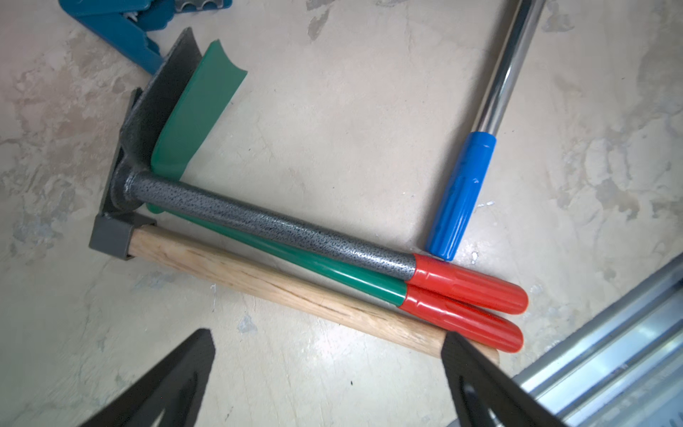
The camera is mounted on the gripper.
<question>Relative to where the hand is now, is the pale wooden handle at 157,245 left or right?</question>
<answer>left</answer>
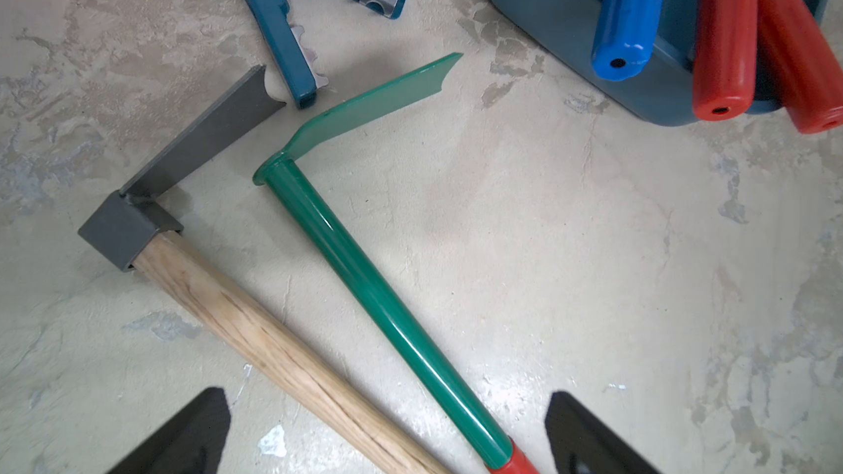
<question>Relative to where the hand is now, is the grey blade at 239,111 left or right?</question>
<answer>left</answer>
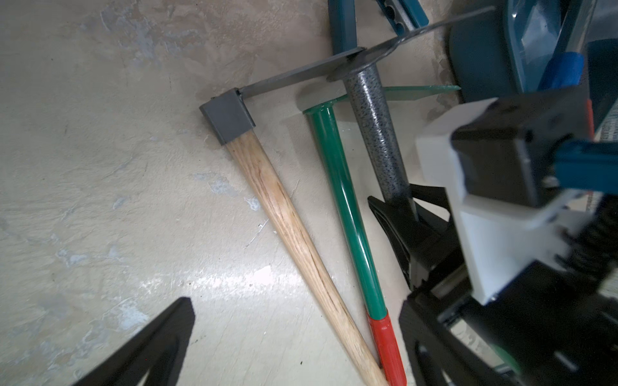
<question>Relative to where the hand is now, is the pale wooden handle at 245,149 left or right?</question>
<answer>left</answer>
